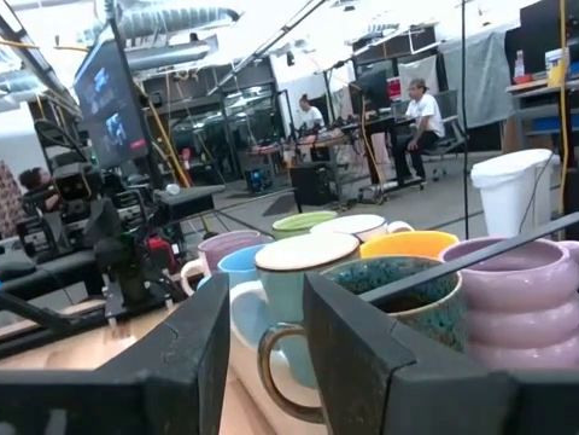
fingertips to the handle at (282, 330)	15 centimetres
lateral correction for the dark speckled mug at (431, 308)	right
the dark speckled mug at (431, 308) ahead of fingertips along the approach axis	9 centimetres
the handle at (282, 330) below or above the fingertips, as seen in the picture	below
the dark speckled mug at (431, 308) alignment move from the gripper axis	10 centimetres to the right / 7 centimetres down
